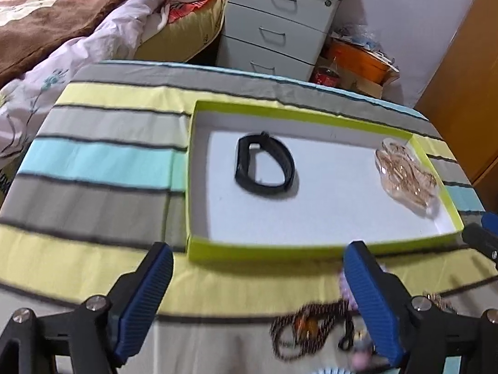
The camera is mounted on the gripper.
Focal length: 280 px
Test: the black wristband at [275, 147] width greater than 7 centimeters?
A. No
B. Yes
A
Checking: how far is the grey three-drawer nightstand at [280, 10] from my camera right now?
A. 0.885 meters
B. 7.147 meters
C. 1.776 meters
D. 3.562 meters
A
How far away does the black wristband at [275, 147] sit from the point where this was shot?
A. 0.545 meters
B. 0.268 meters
B
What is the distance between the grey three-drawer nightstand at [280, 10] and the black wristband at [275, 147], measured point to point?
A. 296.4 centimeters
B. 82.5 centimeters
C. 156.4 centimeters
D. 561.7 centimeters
B
